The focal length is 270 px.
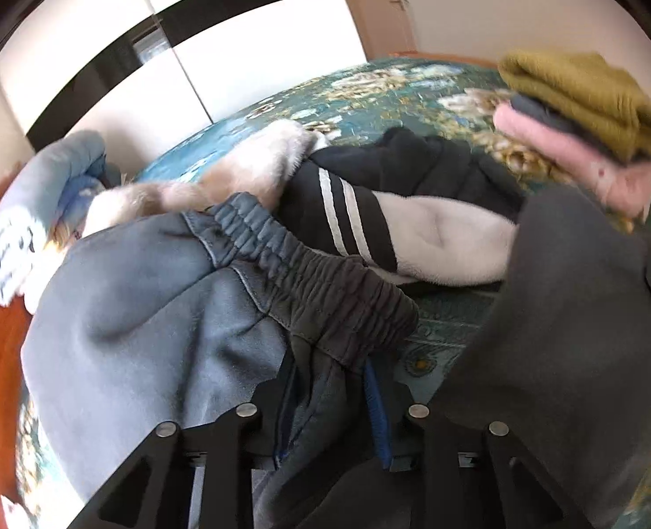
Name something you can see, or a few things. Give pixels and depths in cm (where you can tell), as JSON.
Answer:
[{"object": "dark grey cloth", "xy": [579, 313]}, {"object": "grey trousers", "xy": [148, 313], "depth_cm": 12.0}, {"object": "floral bedspread", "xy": [447, 322], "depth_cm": 17.5}]

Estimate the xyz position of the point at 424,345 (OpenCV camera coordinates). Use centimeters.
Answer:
(6.8, 5.4, 17.0)

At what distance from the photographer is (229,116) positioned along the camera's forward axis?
1070 mm

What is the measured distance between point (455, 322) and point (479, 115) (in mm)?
416

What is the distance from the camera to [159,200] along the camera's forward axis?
6.75 inches

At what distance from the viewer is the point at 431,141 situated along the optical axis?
0.26 metres

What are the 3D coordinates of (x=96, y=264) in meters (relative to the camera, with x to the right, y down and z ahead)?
(-0.136, -0.004, 0.118)

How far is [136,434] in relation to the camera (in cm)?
9.1

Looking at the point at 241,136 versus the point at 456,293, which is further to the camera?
the point at 241,136

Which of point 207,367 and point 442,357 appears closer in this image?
point 207,367

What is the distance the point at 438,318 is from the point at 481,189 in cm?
13.9

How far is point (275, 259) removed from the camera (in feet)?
0.43

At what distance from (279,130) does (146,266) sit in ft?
0.74

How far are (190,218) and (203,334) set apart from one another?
0.225 ft

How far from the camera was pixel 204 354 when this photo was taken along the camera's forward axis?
113 millimetres

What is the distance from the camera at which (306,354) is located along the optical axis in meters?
0.11

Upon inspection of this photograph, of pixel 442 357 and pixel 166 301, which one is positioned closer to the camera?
pixel 166 301

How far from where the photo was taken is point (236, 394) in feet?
0.33
